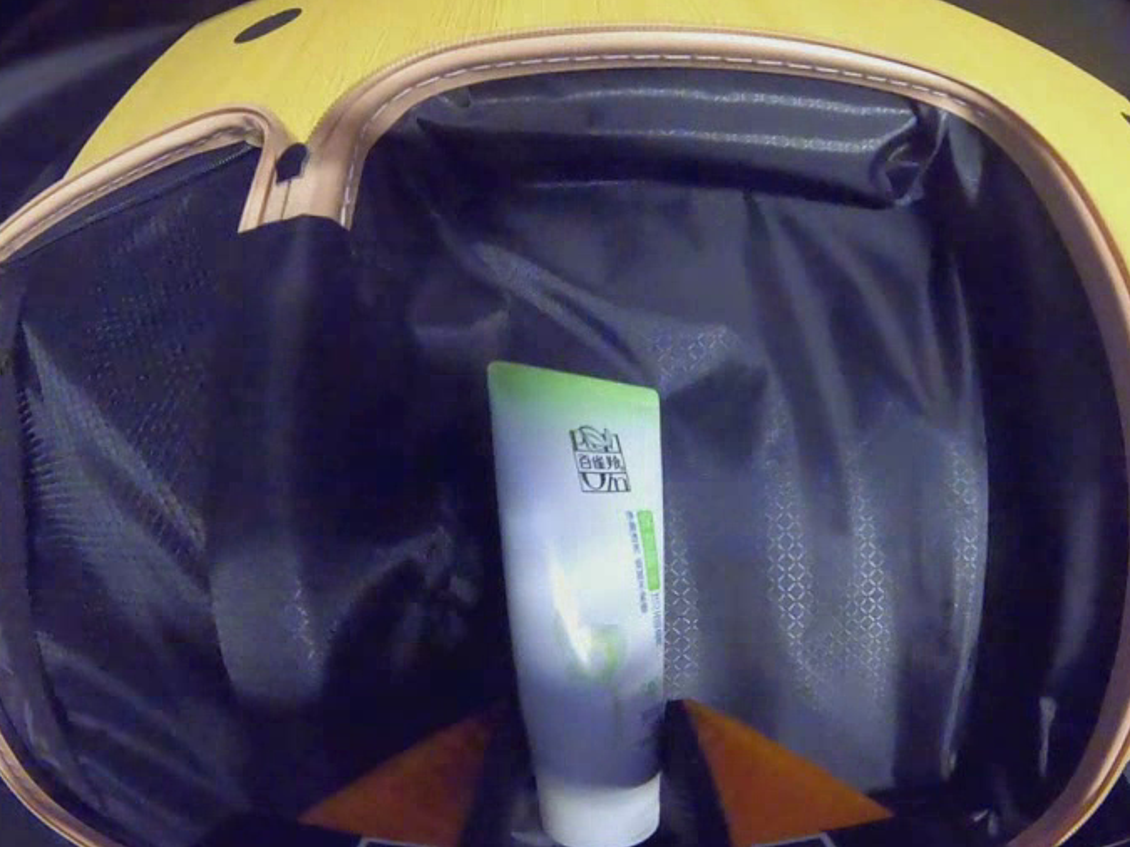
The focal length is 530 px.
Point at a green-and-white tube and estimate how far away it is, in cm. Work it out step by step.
Position in the image: (578, 571)
Endpoints: (507, 609), (664, 603)
Apparent size = sqrt((664 - 507)^2 + (609 - 603)^2) = 157 px
True size: about 3.4 cm
Distance from the camera = focal length * true size / apparent size = 530 * 3.4 / 157 = 11.5 cm
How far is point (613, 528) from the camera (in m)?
0.110
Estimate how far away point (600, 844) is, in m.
0.114
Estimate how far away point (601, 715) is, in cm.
11.0
